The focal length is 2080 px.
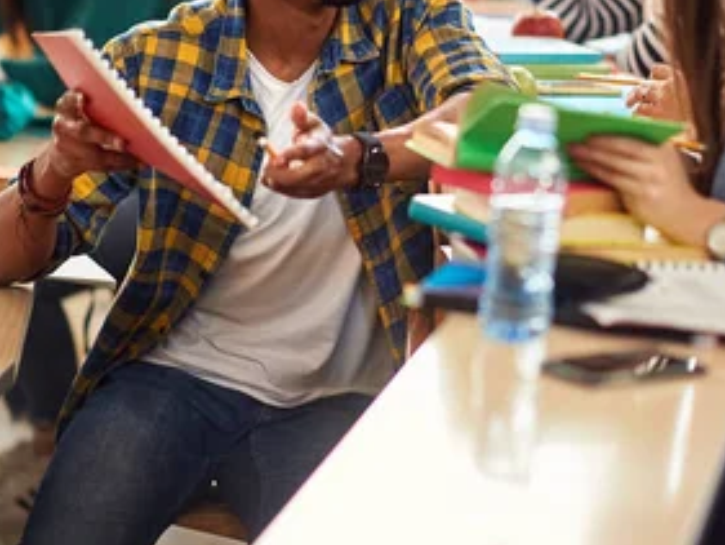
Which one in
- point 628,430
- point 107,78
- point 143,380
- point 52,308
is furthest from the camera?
point 52,308

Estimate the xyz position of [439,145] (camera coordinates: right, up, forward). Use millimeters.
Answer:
(80, 131, 2149)

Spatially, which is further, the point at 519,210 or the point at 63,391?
the point at 63,391

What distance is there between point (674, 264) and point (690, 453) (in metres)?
0.32

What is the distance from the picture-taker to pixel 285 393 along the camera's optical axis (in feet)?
8.63

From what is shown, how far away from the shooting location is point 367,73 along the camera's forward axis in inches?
106

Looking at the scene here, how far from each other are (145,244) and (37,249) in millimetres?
160

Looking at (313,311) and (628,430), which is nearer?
(628,430)

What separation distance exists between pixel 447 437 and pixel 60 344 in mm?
2404

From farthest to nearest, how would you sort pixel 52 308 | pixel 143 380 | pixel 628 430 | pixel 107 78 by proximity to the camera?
pixel 52 308, pixel 143 380, pixel 107 78, pixel 628 430

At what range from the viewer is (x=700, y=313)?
1900mm

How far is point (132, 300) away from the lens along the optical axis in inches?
104

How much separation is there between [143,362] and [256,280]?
0.18m

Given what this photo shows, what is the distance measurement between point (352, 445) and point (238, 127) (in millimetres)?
937

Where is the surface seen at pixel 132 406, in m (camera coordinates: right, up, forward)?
(-0.28, -0.16, 2.56)

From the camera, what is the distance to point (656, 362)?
1.91 metres

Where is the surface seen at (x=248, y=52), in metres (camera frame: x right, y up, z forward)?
(-0.15, 0.28, 2.69)

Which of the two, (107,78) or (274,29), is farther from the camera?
(274,29)

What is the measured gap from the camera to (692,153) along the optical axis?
7.45 feet

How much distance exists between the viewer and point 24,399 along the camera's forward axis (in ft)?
14.1

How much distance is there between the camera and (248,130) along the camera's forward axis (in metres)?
2.64

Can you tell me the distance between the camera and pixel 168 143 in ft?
7.04

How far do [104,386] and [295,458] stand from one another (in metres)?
0.27
